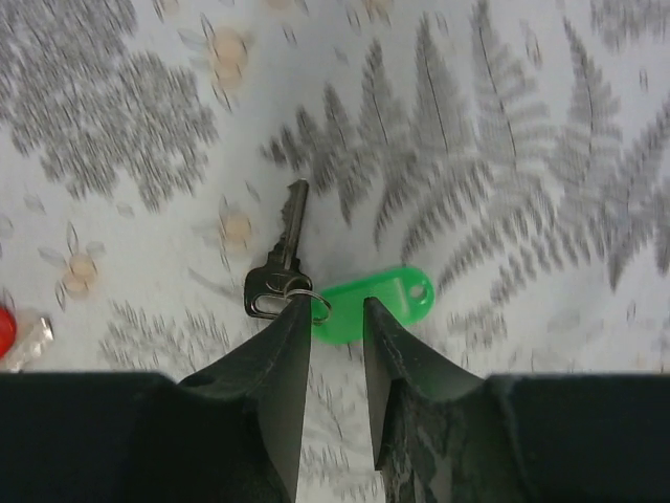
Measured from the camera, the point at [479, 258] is 15.1 centimetres away.
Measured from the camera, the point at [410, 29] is 13.5 centimetres away.
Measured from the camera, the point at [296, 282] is 15.1 centimetres away.
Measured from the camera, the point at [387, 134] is 14.2 centimetres away.
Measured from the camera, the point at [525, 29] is 13.5 centimetres away.
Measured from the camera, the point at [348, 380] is 16.2 centimetres away.
